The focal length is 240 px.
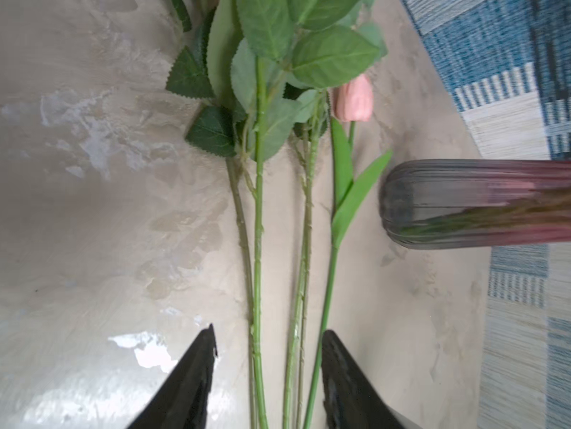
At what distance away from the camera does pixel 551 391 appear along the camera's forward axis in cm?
56.6

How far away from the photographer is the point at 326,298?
0.238 metres

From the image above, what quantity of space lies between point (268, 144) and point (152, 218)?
86 millimetres

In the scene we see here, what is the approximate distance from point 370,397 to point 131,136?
15.5cm

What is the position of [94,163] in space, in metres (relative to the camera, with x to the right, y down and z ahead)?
(-0.101, -0.025, 0.120)

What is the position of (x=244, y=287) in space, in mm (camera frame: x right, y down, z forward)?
(-31, 51, 180)

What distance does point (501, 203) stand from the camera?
9.08 inches

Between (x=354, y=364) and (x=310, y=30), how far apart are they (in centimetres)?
16.9

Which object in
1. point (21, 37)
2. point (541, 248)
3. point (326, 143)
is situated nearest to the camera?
point (21, 37)

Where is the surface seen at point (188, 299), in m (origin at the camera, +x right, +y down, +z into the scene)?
(-0.063, 0.051, 0.152)

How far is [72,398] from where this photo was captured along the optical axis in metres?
0.116

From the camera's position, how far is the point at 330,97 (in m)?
0.242

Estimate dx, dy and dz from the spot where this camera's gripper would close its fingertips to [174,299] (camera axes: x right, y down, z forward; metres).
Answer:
(-0.064, 0.001, 0.051)

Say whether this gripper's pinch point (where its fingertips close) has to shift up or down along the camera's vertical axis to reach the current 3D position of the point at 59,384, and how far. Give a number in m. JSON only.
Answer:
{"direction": "down", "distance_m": 0.030}

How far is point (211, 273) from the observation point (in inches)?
6.41

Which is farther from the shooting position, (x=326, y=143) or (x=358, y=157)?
(x=358, y=157)

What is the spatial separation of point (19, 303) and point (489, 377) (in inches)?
34.78

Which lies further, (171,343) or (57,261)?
(171,343)

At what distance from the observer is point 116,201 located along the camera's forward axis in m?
0.126

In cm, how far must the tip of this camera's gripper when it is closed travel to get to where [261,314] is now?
8.9

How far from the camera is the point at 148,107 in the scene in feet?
0.446

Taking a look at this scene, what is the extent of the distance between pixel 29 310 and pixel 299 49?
0.630 feet

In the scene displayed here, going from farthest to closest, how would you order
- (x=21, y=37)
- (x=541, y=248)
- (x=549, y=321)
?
1. (x=541, y=248)
2. (x=549, y=321)
3. (x=21, y=37)

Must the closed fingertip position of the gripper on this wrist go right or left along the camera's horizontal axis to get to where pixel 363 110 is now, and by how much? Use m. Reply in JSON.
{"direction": "right", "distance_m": 0.078}

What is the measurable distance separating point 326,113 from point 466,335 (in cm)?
57.1

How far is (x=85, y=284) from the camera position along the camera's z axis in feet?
0.388
